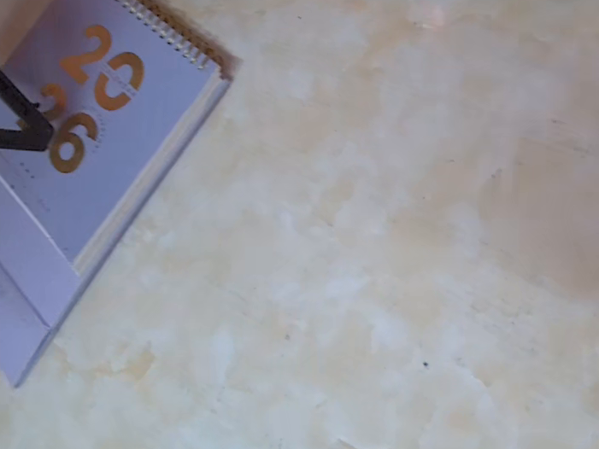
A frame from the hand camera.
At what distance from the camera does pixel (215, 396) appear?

Approximately 11.5 in

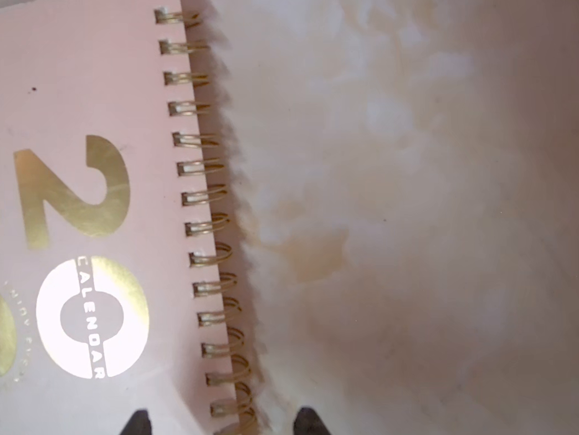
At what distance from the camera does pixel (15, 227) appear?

Approximately 4.3 in

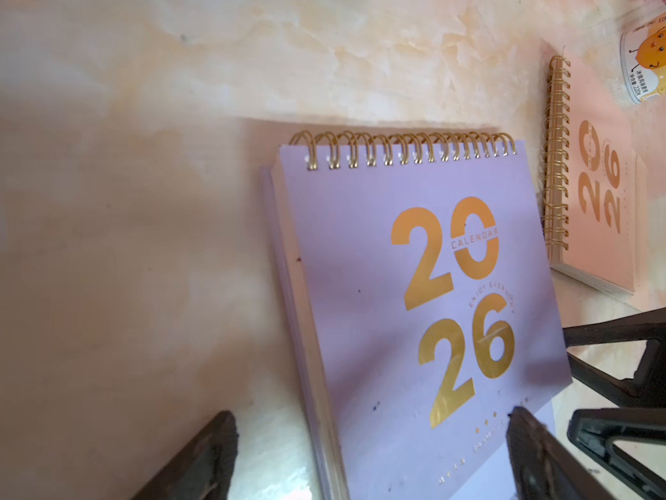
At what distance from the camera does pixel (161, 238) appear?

Approximately 3.8 in

